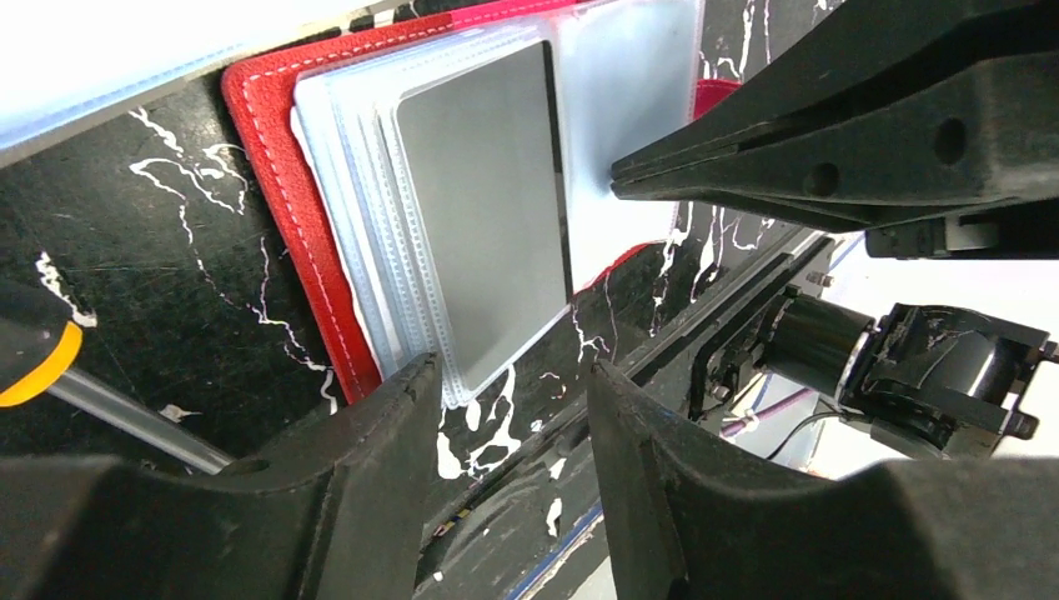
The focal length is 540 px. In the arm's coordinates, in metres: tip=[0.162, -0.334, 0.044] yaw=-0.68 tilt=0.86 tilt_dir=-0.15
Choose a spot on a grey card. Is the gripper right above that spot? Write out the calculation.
Grey card: at (476, 124)
Going straight down, the gripper lands at: (476, 349)
Error right in the picture ≈ 0.002 m
Error up in the picture ≈ 0.064 m
Picture right, in the arm's axes = (cos(yaw), sin(yaw)) = (cos(-0.68), sin(-0.68)) = (0.778, -0.629)
Picture up, in the arm's axes = (-sin(yaw), cos(yaw)) = (0.629, 0.778)
Move = error right · picture right + error up · picture up = 0.002 · (0.778, -0.629) + 0.064 · (0.629, 0.778) = (0.042, 0.049) m
Target = tip + move = (0.162, -0.334) + (0.042, 0.049) = (0.204, -0.285) m
Distance to move = √(0.042² + 0.049²) = 0.065 m
Lined up (within 0.02 m)? 0.065 ≥ 0.02, so no
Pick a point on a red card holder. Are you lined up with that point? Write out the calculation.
Red card holder: at (259, 80)
Going straight down, the gripper lands at: (476, 349)
Error right in the picture ≈ -0.043 m
Error up in the picture ≈ 0.076 m
Picture right, in the arm's axes = (cos(yaw), sin(yaw)) = (cos(-0.68), sin(-0.68)) = (0.778, -0.629)
Picture up, in the arm's axes = (-sin(yaw), cos(yaw)) = (0.629, 0.778)
Move = error right · picture right + error up · picture up = -0.043 · (0.778, -0.629) + 0.076 · (0.629, 0.778) = (0.014, 0.086) m
Target = tip + move = (0.162, -0.334) + (0.014, 0.086) = (0.176, -0.248) m
Distance to move = √(0.014² + 0.086²) = 0.087 m
Lined up (within 0.02 m)? 0.087 ≥ 0.02, so no
